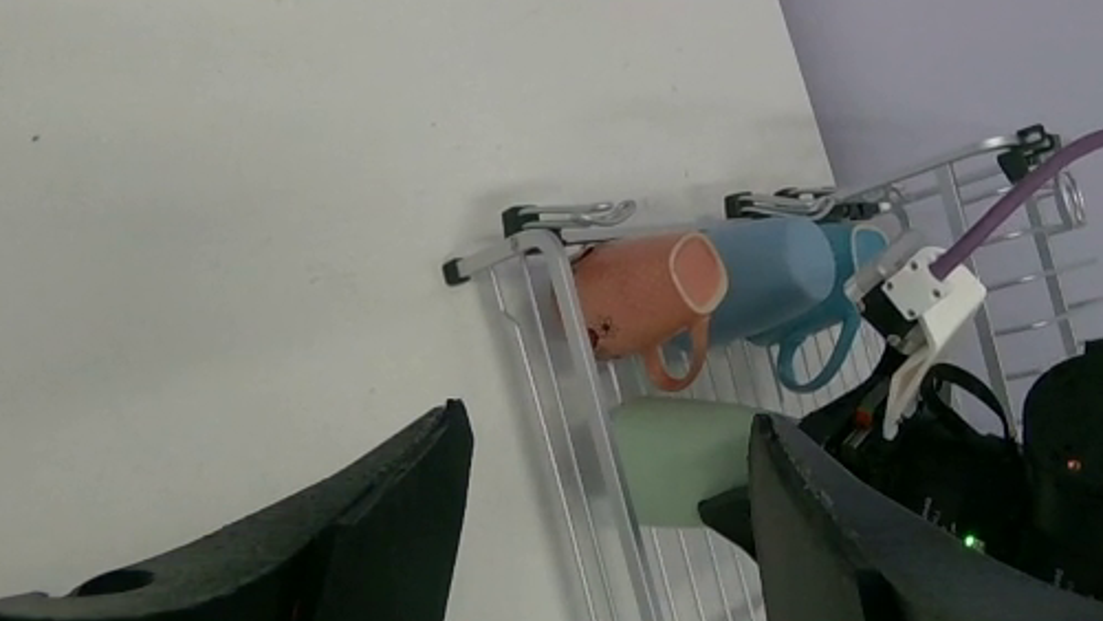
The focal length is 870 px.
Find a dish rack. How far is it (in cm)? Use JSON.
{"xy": [641, 584], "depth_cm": 45.1}
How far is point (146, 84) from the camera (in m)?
0.416
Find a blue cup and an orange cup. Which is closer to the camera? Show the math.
Blue cup: pixel (853, 236), depth ≈ 56.5 cm
Orange cup: pixel (657, 287), depth ≈ 46.0 cm
Compare the depths: 46.0 < 56.5
Closer to the camera: orange cup
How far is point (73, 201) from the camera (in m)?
0.383
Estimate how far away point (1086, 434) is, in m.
0.293
